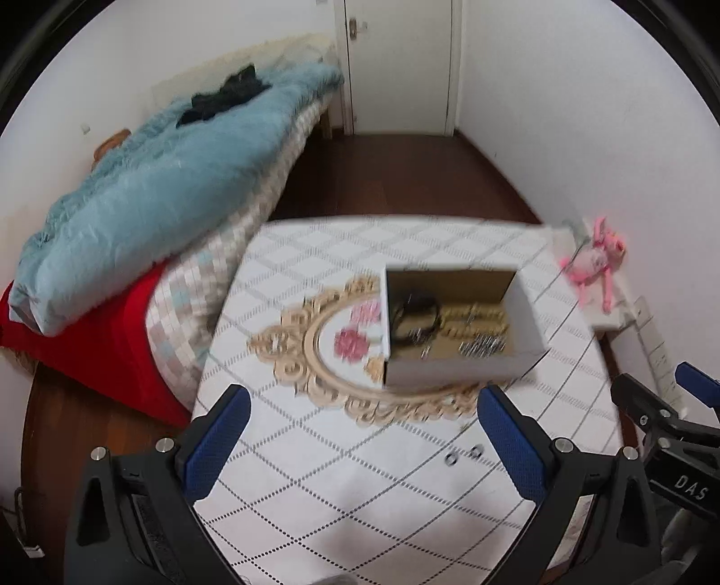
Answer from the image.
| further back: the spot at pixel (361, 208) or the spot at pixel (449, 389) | the spot at pixel (361, 208) |
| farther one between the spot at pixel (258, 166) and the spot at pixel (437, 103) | the spot at pixel (437, 103) |
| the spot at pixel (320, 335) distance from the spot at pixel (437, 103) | 228 cm |
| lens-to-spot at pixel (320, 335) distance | 35 cm |
